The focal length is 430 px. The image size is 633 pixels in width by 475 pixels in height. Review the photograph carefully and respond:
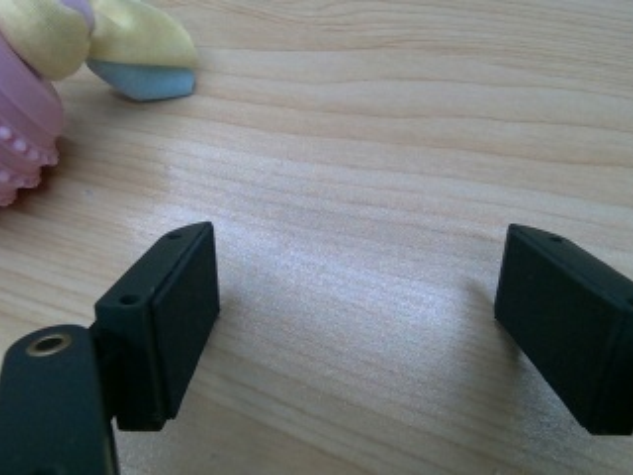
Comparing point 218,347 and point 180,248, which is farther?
point 218,347

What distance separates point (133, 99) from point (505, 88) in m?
0.12

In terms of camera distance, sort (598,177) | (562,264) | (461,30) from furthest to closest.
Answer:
(461,30), (598,177), (562,264)

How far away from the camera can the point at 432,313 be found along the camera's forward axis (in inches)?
4.02

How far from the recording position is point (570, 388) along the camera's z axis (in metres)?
0.07

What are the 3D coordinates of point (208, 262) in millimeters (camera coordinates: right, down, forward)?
(-21, 5, 82)

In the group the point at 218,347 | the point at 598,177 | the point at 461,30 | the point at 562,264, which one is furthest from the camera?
the point at 461,30

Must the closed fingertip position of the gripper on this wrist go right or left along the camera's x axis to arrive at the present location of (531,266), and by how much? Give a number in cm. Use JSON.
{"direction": "right", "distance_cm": 3.0}

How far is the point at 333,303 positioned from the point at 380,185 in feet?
0.12

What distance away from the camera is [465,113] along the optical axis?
0.435ft

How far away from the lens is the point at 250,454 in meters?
0.09

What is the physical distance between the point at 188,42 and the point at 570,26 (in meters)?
0.13

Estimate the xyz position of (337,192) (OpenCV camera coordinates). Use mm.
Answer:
(6, -12, 119)

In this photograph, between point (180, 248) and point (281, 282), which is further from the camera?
point (281, 282)

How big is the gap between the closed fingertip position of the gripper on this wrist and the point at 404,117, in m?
0.05

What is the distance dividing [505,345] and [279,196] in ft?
0.22

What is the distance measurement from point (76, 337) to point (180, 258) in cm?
2.0

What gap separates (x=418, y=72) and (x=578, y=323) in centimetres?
10.1

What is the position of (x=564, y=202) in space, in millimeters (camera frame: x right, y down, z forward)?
(68, -9, 116)

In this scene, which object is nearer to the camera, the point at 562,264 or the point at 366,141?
the point at 562,264

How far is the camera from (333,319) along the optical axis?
0.10 m

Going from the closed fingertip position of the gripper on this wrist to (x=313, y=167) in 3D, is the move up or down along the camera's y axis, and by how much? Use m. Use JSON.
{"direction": "up", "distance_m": 0.027}

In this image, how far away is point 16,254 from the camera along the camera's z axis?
112 mm

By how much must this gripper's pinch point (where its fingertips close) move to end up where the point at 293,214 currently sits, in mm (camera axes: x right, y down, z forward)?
(-16, -13, 4)

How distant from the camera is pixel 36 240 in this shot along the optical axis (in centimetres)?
11.4

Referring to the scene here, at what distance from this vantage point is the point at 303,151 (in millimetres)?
126

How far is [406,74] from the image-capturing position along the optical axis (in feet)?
0.46
